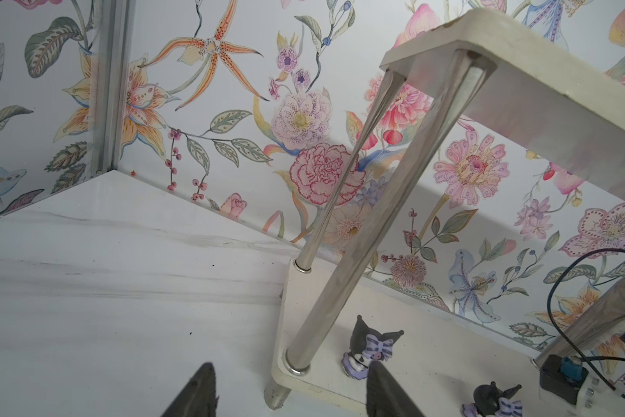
Gripper needs to face the chrome leg @ (393,80). What's the shift across and up/down? Use centimetres. Format: JSON Use signs: + is right and down. -> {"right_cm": 11.4, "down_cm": -9.3}
How far ahead, along the approach direction, is the chrome leg @ (393,80) from the gripper fingers? Use centimetres. Format: JSON -> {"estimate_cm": 25.8}
Please say distance from gripper finger tip until the figurine @ (372,344). Use centimetres. Format: JSON -> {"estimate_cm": 18.6}
